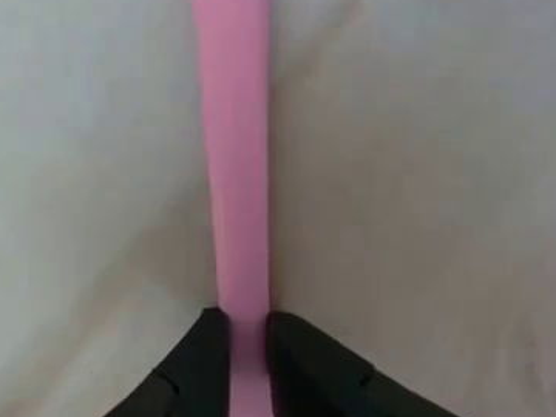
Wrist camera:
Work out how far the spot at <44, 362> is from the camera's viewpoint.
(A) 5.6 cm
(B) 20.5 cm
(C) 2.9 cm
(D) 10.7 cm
D

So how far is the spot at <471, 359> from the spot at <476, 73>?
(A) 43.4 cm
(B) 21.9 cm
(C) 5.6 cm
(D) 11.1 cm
C

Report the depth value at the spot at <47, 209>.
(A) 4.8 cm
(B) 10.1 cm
B

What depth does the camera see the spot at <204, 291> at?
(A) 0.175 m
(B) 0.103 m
B

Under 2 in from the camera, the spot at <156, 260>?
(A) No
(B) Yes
A

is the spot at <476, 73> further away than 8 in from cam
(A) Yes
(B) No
B

